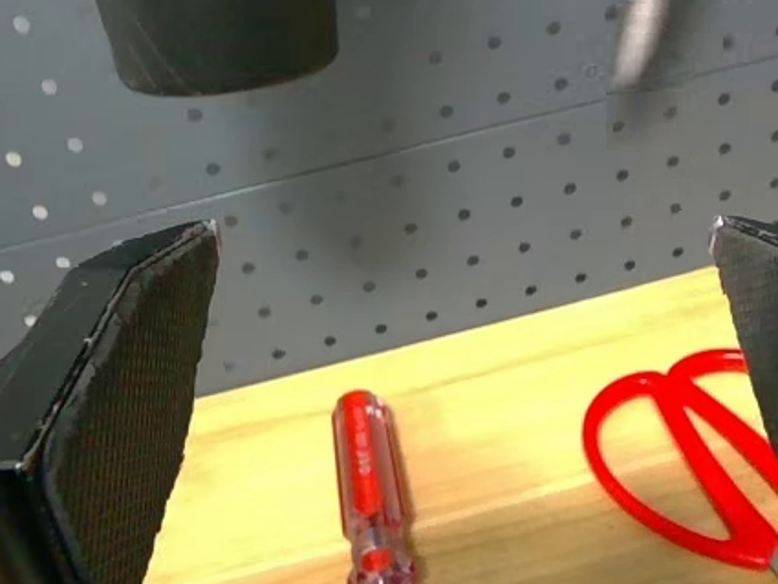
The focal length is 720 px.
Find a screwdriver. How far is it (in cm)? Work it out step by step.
Position in the image: (374, 509)
Edges: (340, 507), (406, 501)
Size in the image = √((406 − 340)² + (507 − 501)²) = 66 px
Real size ≈ 2.5 cm
Distance from the camera = focal length × real size ÷ size in the image = 720 × 2.5 ÷ 66 = 27.3 cm
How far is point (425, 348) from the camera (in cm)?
34.0
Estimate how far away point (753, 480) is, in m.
0.26
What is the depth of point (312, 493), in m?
0.30
